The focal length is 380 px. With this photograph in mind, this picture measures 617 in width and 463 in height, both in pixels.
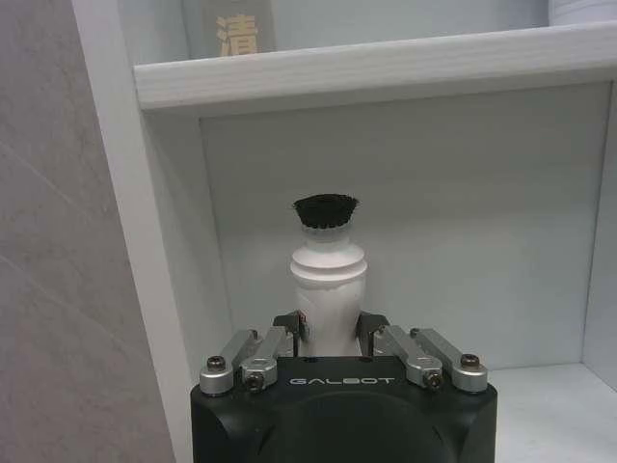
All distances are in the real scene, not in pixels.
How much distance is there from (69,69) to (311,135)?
15.7 cm

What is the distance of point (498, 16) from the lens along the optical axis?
8.20 inches

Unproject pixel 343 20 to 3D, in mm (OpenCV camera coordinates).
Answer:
(19, -119, 209)

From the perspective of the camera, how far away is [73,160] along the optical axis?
24.9 centimetres

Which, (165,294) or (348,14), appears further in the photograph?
(348,14)

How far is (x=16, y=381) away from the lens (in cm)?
29.1

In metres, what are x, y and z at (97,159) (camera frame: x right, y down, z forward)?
(-0.140, -0.050, 0.249)

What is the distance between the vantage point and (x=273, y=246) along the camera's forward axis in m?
0.245

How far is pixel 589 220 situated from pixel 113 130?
27.2 cm

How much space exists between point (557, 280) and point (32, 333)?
374 millimetres

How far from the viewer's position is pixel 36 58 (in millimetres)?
232

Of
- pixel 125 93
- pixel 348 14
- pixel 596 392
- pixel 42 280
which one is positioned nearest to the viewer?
pixel 125 93

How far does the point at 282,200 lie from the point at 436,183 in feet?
0.313

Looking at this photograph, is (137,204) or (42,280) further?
(42,280)

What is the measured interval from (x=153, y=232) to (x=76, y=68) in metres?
0.153

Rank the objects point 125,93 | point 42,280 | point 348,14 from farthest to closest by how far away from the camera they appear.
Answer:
point 42,280 → point 348,14 → point 125,93

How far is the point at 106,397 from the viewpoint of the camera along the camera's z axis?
0.295 m

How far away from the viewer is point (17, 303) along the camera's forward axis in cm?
27.4

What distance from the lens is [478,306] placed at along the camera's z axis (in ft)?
0.832

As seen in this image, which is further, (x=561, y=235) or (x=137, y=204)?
(x=561, y=235)

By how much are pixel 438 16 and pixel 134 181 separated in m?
0.182

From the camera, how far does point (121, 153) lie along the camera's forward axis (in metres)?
0.150

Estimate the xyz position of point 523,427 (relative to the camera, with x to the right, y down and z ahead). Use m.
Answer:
(0.121, 0.109, 0.215)
